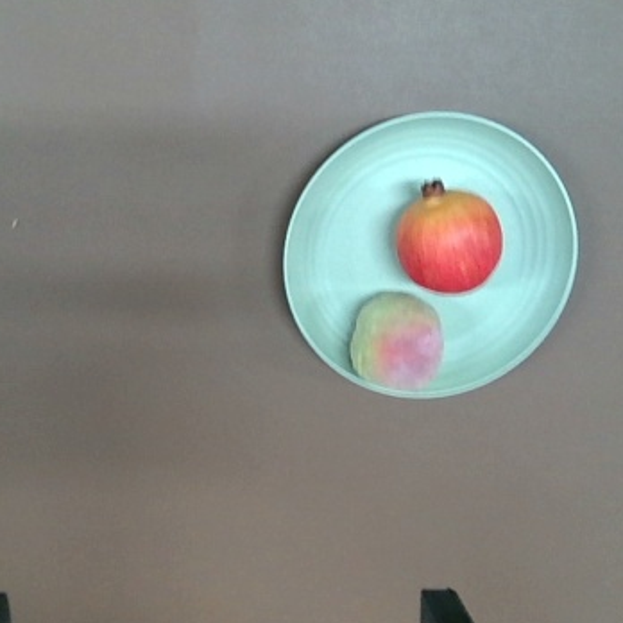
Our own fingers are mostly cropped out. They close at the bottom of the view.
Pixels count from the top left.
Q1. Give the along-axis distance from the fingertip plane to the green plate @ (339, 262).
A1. 0.404 metres in the pointing direction.

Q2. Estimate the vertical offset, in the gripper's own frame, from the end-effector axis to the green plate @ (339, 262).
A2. Move 0.084 metres up.

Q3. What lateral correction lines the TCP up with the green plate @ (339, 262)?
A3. It comes to 0.076 metres right.

